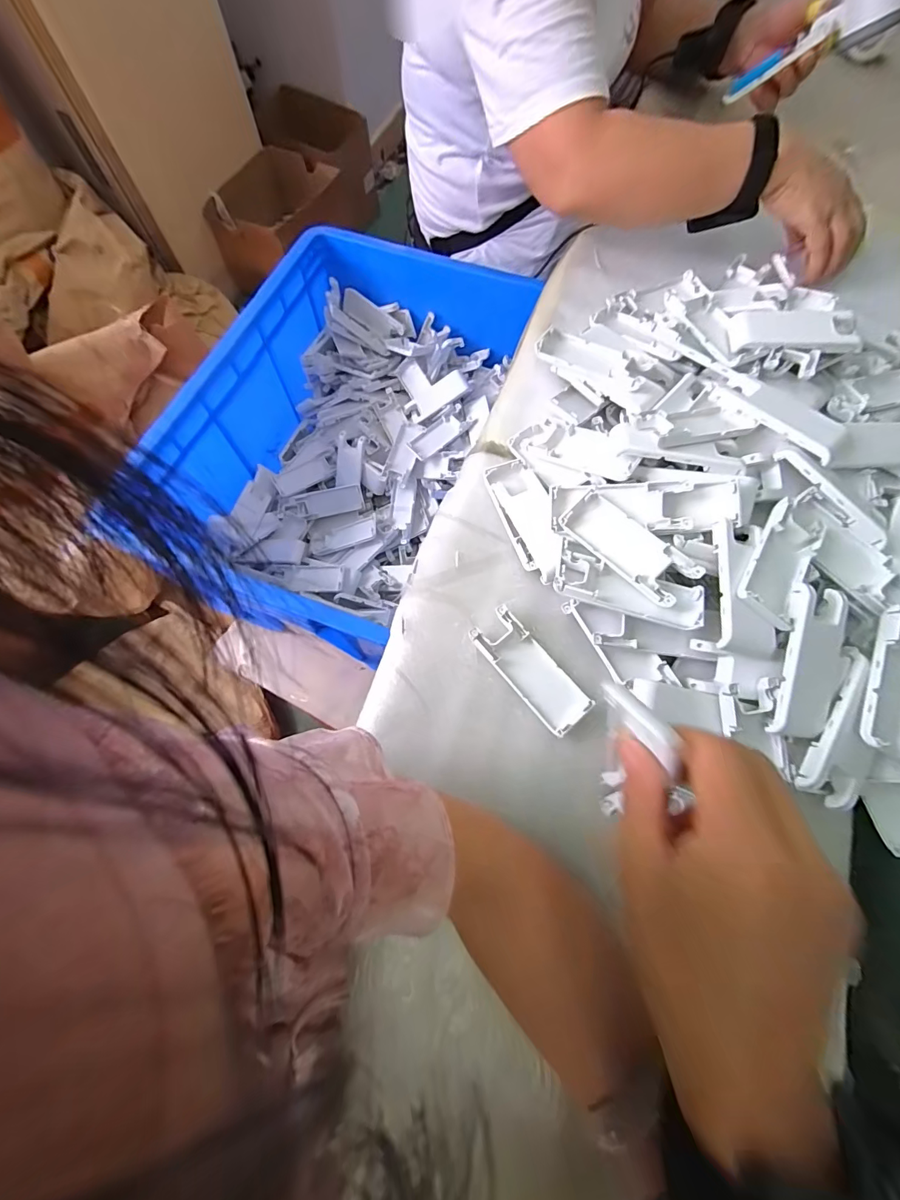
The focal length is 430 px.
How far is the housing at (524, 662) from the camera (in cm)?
34.0
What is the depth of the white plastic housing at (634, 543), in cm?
33.2
